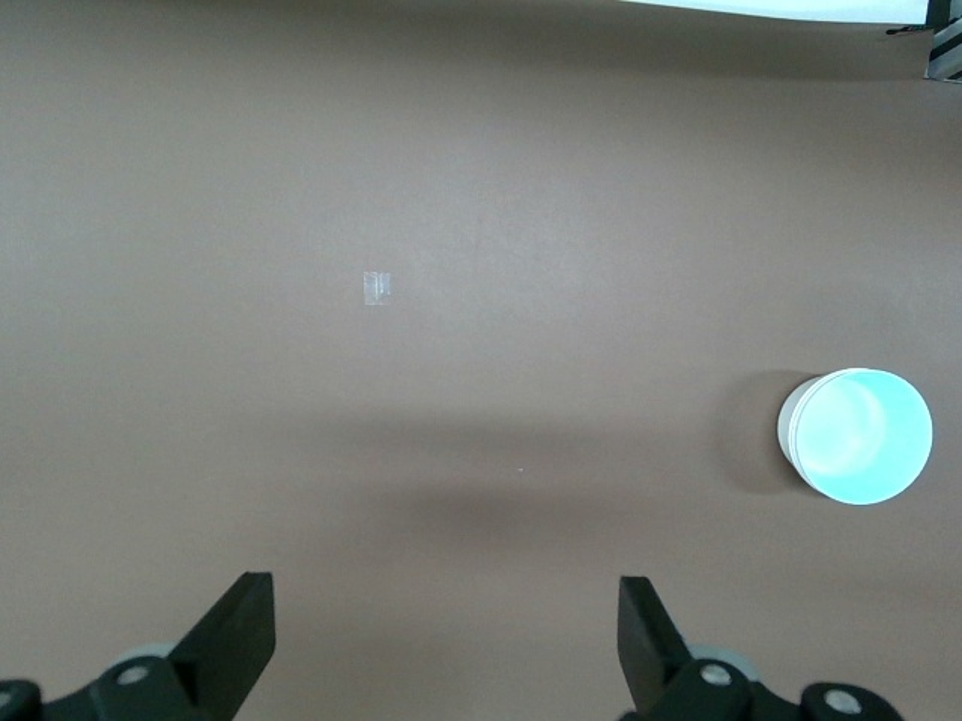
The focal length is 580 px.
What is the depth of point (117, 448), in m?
0.559
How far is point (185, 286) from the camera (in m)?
0.546
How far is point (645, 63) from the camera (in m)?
0.531
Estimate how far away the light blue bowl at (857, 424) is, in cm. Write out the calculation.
True size ≈ 12.3 cm
Opposite edges: (855, 368), (855, 503)
Size in pixels = 503 - 368 = 135 px
Distance from the camera = focal length · true size / size in pixels = 580 · 12.3 / 135 = 52.8 cm
